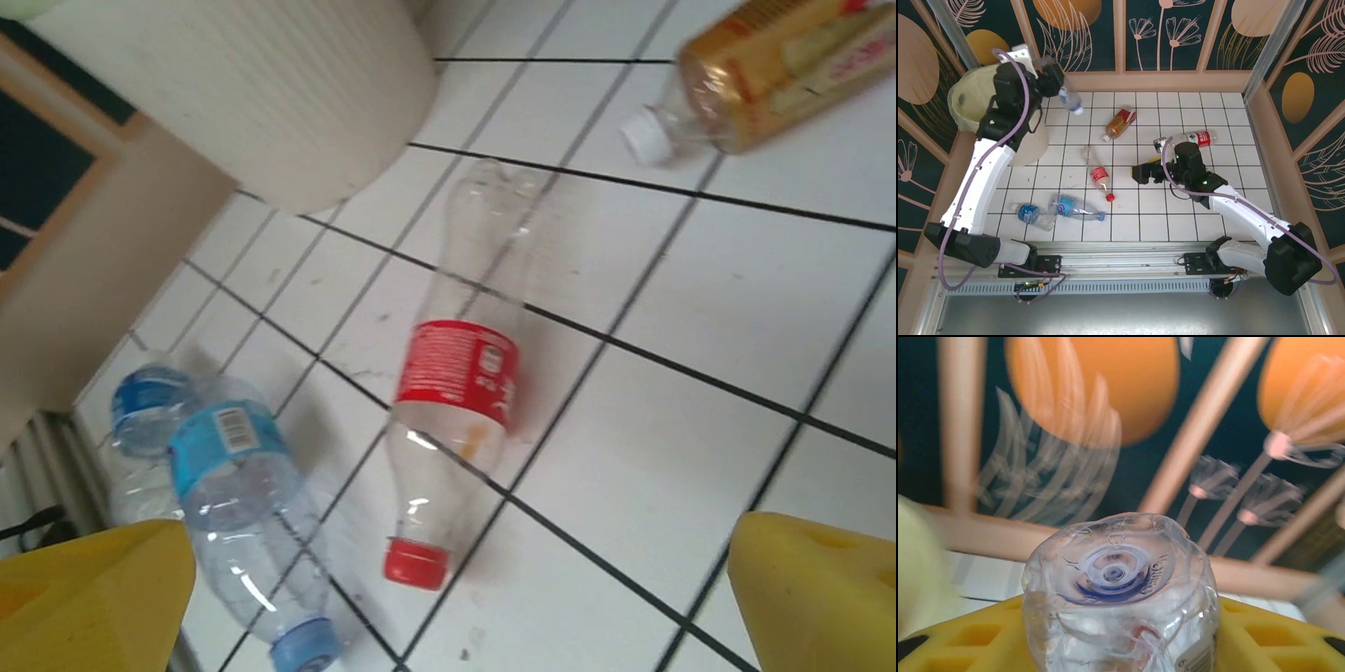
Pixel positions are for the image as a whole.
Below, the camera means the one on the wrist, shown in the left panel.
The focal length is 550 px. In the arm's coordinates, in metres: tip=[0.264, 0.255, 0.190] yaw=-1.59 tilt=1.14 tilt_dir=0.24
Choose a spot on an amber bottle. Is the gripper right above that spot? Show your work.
Amber bottle: at (798, 70)
Spot straight below the gripper: (681, 646)
Error right in the picture ≈ 0.121 m
Error up in the picture ≈ 0.229 m
Picture right, in the arm's axes = (cos(yaw), sin(yaw)) = (cos(-1.59), sin(-1.59)) = (-0.019, -1.000)
Picture up, in the arm's axes = (-sin(yaw), cos(yaw)) = (1.000, -0.019)
Move = error right * picture right + error up * picture up = 0.121 * (-0.019, -1.000) + 0.229 * (1.000, -0.019) = (0.227, -0.125) m
Target = tip + move = (0.264, 0.255) + (0.227, -0.125) = (0.491, 0.130) m
Length of the move = sqrt(0.227^2 + (-0.125)^2) = 0.259 m
Lined up (within 0.02 m)? 0.259 >= 0.02, so no
